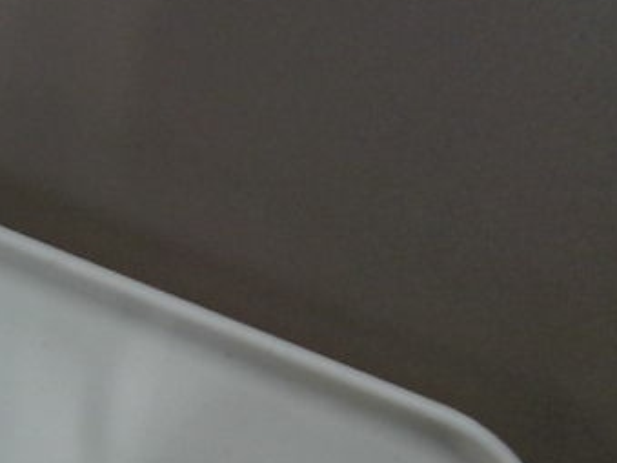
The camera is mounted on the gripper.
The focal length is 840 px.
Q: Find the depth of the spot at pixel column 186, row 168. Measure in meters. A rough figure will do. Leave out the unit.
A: 0.21
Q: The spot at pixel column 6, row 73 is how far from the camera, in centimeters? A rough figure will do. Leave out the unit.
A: 22
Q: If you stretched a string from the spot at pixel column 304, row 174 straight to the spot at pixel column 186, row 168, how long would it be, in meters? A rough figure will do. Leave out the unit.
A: 0.03
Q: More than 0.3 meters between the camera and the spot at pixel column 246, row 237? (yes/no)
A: No.
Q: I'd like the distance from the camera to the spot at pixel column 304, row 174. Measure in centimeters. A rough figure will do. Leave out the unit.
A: 21
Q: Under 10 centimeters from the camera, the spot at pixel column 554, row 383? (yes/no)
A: No.
